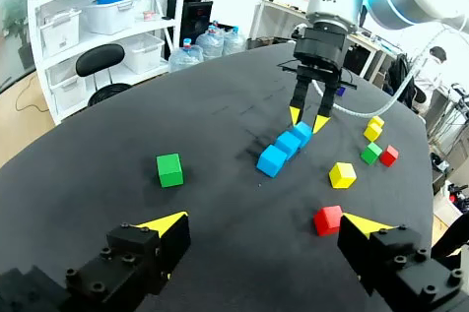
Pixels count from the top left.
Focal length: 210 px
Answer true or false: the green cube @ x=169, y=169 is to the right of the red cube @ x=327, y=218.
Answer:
false
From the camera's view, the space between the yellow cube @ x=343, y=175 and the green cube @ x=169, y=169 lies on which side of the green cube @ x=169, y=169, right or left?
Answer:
right
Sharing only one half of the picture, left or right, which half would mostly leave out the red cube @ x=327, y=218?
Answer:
left
